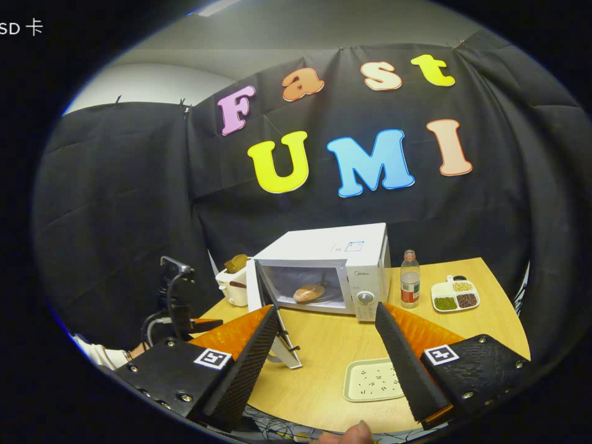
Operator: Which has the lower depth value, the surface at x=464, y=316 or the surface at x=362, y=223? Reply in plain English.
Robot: Of the surface at x=464, y=316 and the surface at x=362, y=223, the lower depth value goes to the surface at x=464, y=316.
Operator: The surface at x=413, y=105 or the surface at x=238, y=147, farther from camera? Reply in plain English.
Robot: Measured from the camera, the farther of the surface at x=413, y=105 and the surface at x=238, y=147 is the surface at x=238, y=147.
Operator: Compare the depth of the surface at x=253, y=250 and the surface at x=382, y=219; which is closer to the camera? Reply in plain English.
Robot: Between the surface at x=253, y=250 and the surface at x=382, y=219, the one closer to the camera is the surface at x=382, y=219.
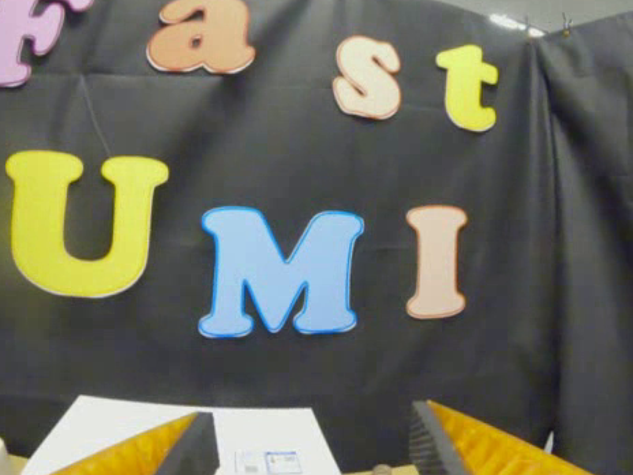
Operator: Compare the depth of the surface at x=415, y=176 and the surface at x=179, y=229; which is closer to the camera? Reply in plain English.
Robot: Between the surface at x=415, y=176 and the surface at x=179, y=229, the one closer to the camera is the surface at x=179, y=229.
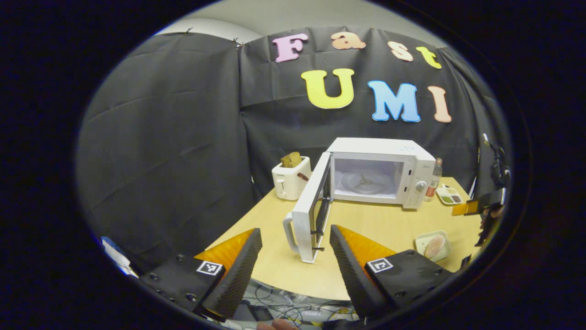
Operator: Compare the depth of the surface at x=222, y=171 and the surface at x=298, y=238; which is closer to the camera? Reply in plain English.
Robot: Between the surface at x=222, y=171 and the surface at x=298, y=238, the one closer to the camera is the surface at x=298, y=238.
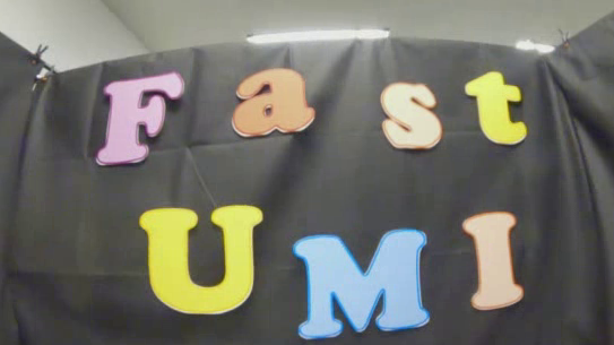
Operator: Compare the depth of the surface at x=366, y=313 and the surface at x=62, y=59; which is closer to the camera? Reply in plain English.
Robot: Between the surface at x=366, y=313 and the surface at x=62, y=59, the one closer to the camera is the surface at x=366, y=313.
